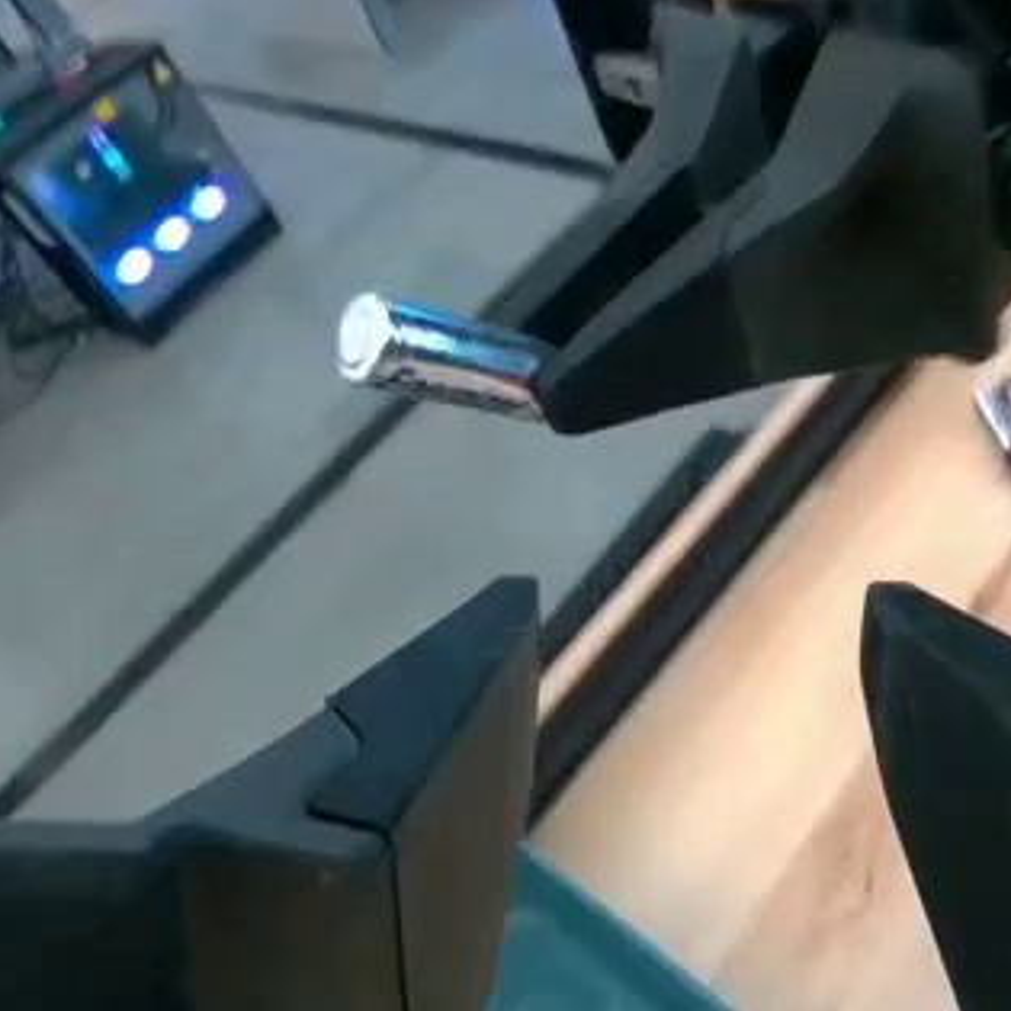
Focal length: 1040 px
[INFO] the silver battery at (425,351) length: 3.1 centimetres
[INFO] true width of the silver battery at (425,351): 1.3 centimetres
